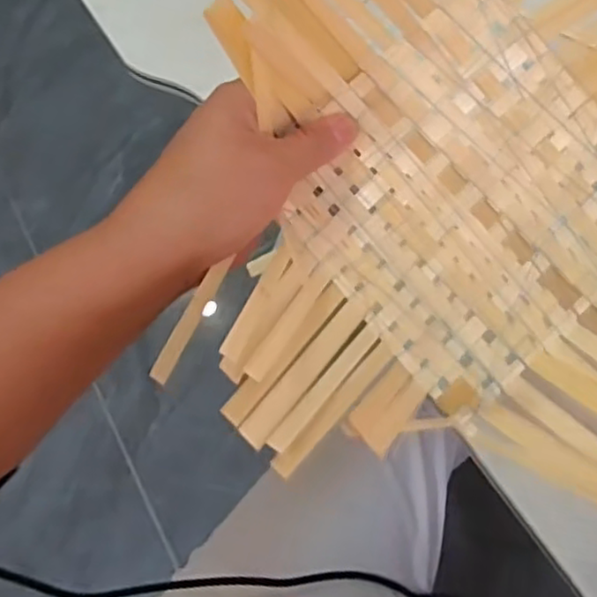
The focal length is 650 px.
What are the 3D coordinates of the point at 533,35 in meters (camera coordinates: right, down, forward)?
(0.117, -0.129, 0.292)

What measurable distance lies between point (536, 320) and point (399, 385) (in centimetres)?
7.7

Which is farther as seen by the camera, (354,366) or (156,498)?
(156,498)

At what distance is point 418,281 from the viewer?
0.335 metres

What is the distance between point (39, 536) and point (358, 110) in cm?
94.7

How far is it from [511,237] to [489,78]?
0.084 metres

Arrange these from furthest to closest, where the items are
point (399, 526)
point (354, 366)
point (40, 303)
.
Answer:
point (399, 526)
point (354, 366)
point (40, 303)

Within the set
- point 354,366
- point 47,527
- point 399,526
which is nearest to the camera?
point 354,366

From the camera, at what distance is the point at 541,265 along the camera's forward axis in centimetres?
32.6

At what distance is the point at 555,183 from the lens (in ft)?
1.045

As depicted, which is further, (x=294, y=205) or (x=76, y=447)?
(x=76, y=447)

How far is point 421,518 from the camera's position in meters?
0.619

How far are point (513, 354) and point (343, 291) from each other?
9.1 cm

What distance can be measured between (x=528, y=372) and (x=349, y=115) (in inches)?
6.13

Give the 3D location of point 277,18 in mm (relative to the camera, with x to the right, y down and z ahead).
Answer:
(-10, -122, 272)

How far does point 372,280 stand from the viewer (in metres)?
0.338

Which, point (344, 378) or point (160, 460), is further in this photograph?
point (160, 460)

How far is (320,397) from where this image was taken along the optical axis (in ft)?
1.002

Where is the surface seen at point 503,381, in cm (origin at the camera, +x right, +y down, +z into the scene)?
(10.2, 4.0, 32.7)

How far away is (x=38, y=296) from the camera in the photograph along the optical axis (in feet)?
0.958

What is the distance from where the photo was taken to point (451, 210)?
1.080 ft

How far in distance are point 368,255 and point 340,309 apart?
0.030 meters

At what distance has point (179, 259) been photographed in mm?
293
